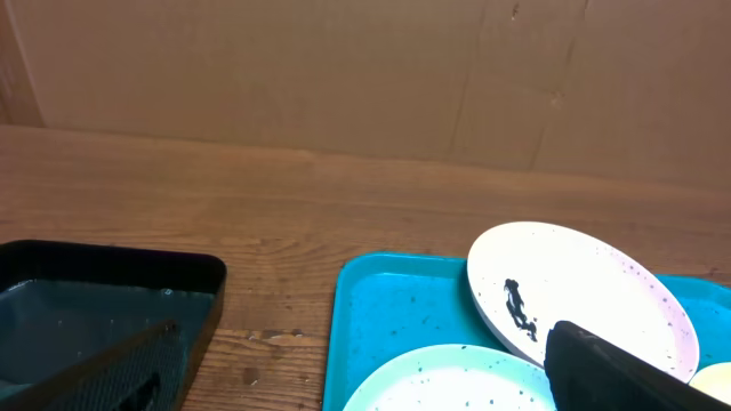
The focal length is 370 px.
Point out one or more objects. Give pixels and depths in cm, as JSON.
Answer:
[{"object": "black tray", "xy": [93, 301], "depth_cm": 29.5}]

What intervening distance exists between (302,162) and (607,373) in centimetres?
52.5

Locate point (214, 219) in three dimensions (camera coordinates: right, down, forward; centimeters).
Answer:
(-17.1, 1.5, 41.7)

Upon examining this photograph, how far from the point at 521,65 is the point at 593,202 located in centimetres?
23.1

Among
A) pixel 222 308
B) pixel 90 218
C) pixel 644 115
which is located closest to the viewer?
pixel 222 308

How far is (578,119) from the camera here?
599 millimetres

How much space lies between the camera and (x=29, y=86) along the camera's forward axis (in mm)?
555

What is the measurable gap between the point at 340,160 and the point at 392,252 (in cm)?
23.6

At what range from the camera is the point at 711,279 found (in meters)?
0.41

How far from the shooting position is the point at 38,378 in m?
0.24

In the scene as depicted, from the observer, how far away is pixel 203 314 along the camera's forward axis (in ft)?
0.97

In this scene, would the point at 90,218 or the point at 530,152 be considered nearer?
the point at 90,218

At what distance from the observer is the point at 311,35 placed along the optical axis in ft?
1.73

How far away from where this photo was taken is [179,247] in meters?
0.37

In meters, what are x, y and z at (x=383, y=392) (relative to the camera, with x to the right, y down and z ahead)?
(0.011, 0.124, 0.246)

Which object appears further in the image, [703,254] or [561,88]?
[561,88]

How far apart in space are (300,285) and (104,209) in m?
0.26

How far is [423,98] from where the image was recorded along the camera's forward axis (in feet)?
1.89
